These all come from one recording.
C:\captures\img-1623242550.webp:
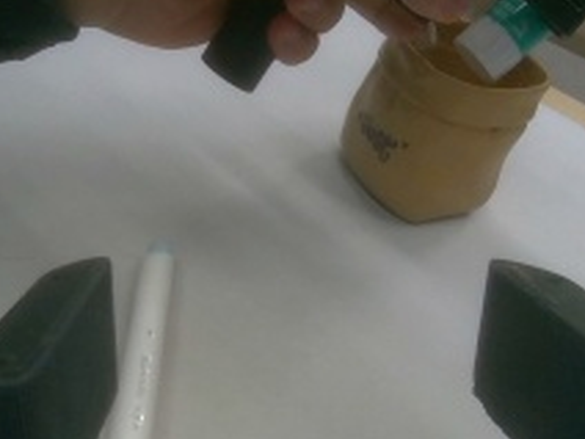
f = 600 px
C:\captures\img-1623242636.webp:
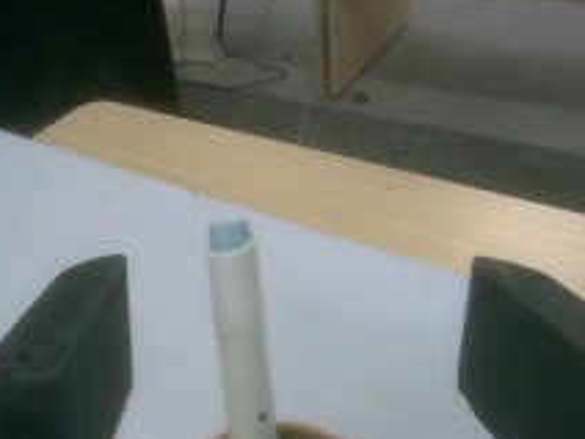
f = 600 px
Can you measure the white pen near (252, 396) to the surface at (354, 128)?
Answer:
156.1 cm.
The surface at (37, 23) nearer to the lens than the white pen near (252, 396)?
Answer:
No.
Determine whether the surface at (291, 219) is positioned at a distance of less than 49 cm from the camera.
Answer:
Yes.
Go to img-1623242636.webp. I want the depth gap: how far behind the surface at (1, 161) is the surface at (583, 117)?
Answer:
120.7 cm.
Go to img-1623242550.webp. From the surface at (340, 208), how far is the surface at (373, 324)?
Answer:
7.5 cm.
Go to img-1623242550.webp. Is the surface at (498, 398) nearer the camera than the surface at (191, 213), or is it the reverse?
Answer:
The surface at (498, 398).
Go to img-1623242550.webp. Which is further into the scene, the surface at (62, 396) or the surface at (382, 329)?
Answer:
The surface at (382, 329).
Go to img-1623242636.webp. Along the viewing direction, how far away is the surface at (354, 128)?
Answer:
165.9 cm.
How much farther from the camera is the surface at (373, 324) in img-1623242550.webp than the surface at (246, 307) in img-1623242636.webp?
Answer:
10.9 cm.
